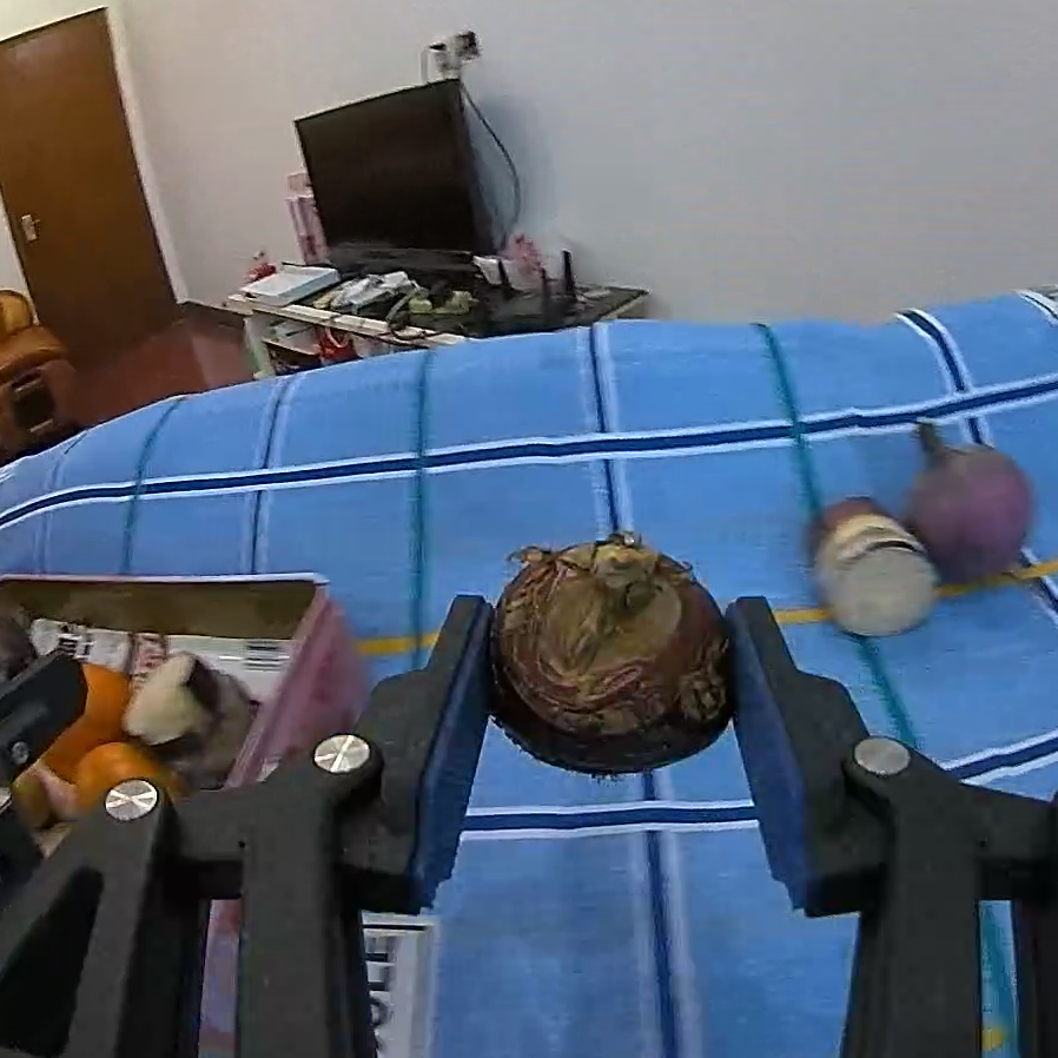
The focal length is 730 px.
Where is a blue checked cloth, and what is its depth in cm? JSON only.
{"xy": [626, 950], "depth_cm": 14.3}
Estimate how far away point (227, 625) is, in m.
0.245
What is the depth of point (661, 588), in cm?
10.9
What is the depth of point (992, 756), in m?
0.174
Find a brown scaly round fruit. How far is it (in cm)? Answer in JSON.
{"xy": [612, 641], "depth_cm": 10.4}
